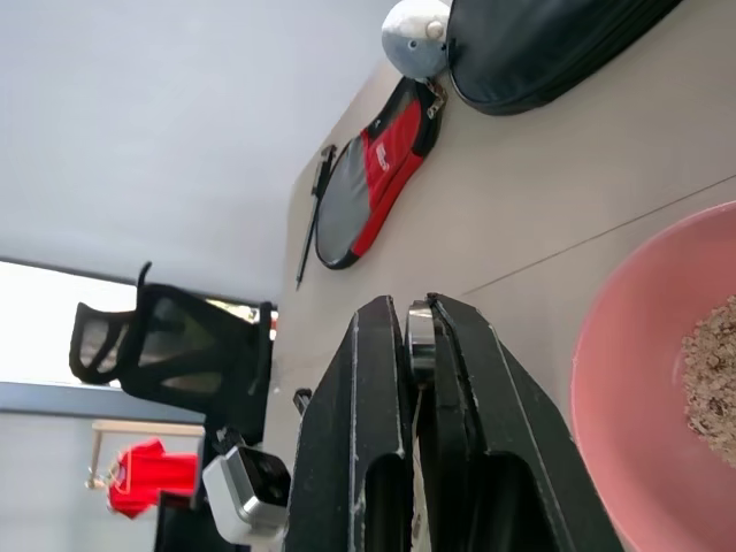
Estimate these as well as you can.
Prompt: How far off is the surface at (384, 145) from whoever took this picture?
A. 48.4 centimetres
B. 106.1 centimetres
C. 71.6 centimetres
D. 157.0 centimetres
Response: A. 48.4 centimetres

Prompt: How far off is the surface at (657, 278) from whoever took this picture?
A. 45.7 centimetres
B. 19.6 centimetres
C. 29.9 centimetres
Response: B. 19.6 centimetres

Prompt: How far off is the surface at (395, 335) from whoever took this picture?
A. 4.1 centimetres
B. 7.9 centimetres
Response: B. 7.9 centimetres

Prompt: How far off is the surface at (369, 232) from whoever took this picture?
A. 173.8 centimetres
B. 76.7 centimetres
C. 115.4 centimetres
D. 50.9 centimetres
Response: D. 50.9 centimetres

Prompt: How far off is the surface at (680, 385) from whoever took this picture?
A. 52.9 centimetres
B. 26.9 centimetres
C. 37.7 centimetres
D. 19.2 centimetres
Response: D. 19.2 centimetres

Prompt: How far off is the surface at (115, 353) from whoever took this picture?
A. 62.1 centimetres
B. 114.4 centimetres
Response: B. 114.4 centimetres

